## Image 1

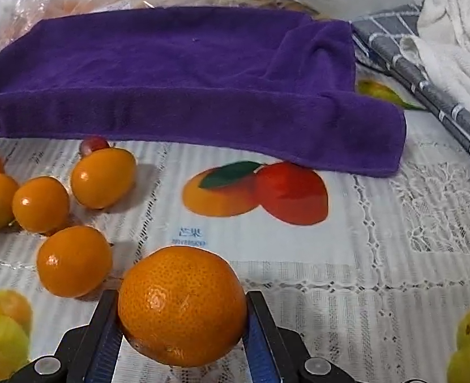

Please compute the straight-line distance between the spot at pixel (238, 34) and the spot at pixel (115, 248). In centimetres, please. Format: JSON {"estimate_cm": 28.9}
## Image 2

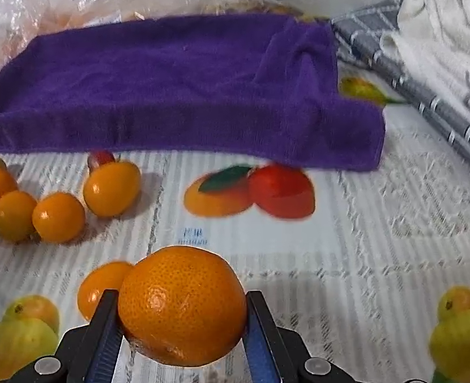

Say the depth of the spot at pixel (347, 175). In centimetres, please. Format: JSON {"estimate_cm": 23.5}
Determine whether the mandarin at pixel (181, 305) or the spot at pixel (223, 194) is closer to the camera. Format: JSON {"estimate": "mandarin at pixel (181, 305)"}
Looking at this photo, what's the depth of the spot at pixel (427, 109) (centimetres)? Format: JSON {"estimate_cm": 27.6}
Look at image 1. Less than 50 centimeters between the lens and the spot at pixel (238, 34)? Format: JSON {"estimate": true}
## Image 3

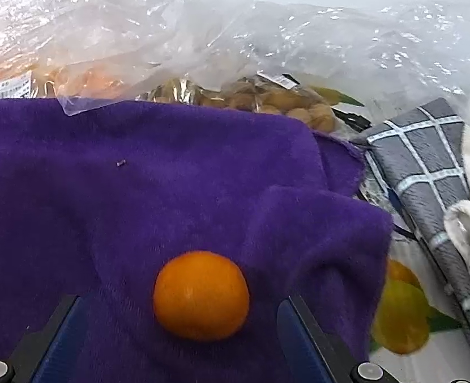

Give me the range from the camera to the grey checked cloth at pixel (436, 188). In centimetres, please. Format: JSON {"estimate_cm": 21.1}
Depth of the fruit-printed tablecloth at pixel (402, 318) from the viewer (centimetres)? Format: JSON {"estimate_cm": 18.2}
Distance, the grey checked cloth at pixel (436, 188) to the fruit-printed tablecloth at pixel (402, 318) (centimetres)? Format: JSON {"estimate_cm": 9.0}
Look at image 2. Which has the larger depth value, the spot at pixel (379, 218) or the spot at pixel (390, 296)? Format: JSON {"estimate": "spot at pixel (379, 218)"}
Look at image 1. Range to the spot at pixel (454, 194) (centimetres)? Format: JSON {"estimate_cm": 20.7}
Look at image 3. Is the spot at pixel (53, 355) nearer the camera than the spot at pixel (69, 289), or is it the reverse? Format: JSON {"estimate": "spot at pixel (53, 355)"}
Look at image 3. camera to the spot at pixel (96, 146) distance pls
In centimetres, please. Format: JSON {"estimate_cm": 23.5}
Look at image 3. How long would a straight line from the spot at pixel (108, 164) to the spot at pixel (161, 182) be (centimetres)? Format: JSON {"estimate_cm": 4.2}
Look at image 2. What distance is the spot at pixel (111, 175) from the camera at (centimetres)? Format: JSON {"estimate_cm": 20.3}
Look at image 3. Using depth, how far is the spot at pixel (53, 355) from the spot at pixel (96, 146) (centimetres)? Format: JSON {"estimate_cm": 18.7}
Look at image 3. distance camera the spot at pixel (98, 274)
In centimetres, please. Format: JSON {"estimate_cm": 17.0}
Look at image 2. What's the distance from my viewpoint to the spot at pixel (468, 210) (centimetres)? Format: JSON {"estimate_cm": 21.1}
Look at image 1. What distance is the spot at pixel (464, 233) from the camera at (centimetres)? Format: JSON {"estimate_cm": 18.4}
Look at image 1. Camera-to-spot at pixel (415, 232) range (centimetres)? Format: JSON {"estimate_cm": 18.3}
